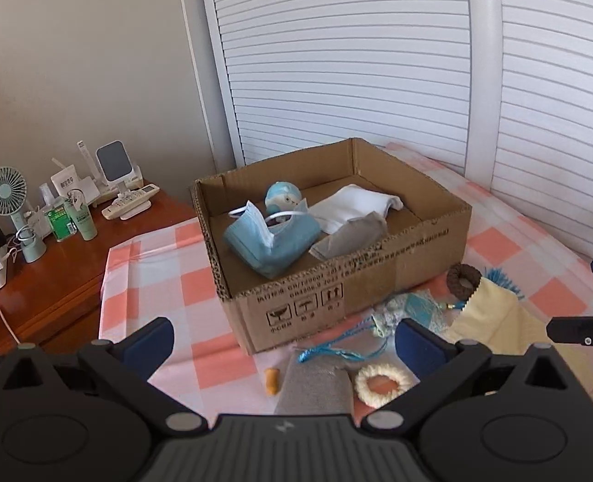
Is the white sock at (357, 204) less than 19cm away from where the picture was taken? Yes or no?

no

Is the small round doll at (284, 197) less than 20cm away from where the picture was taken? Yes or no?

no

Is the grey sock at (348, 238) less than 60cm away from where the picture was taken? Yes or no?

yes

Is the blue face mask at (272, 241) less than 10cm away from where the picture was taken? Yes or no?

no

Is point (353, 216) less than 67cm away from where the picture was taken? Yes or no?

yes

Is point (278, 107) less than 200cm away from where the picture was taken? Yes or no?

yes

